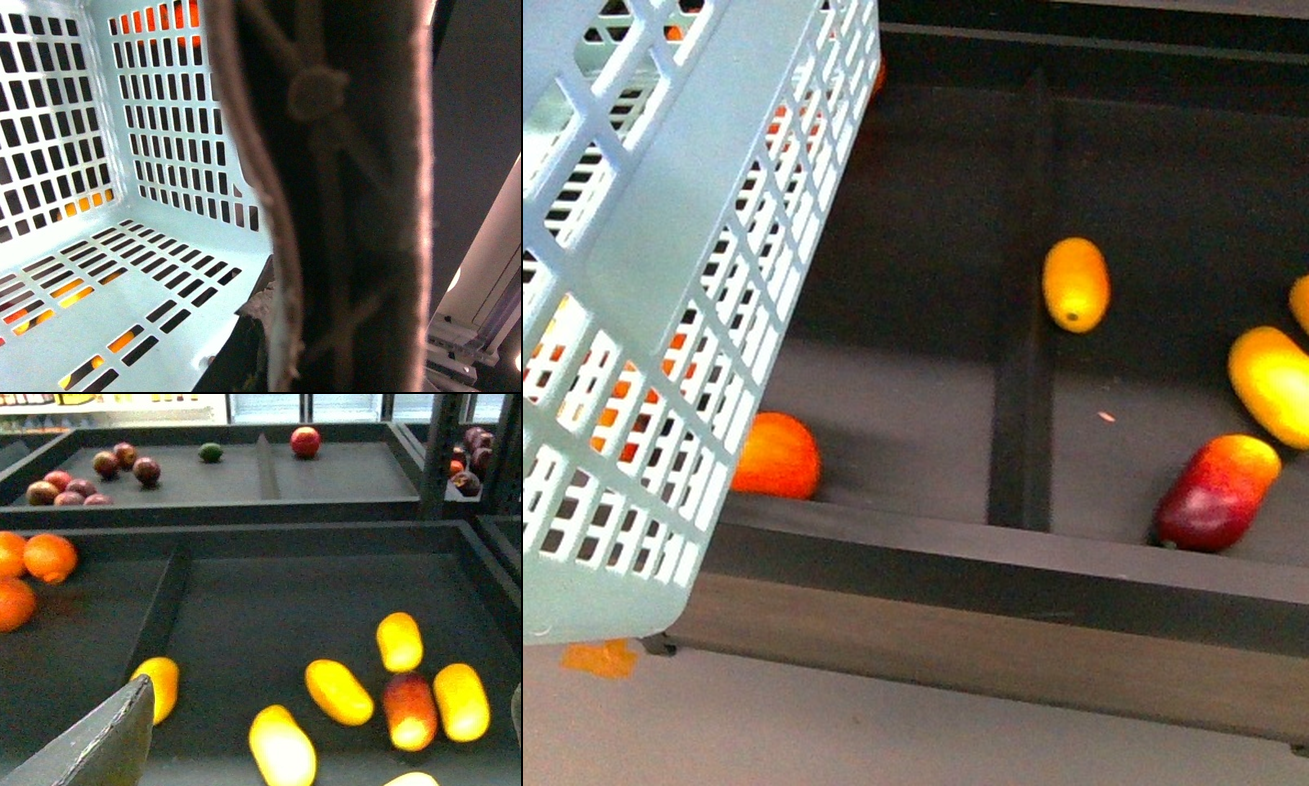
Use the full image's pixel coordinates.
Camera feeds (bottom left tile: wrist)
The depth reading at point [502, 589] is 71.2 centimetres.
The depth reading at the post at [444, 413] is 80.6 centimetres.
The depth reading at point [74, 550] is 92.8 centimetres.
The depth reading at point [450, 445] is 83.7 centimetres.
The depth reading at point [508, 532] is 89.7 centimetres.
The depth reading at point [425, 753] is 52.3 centimetres.
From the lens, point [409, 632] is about 64.6 centimetres away.
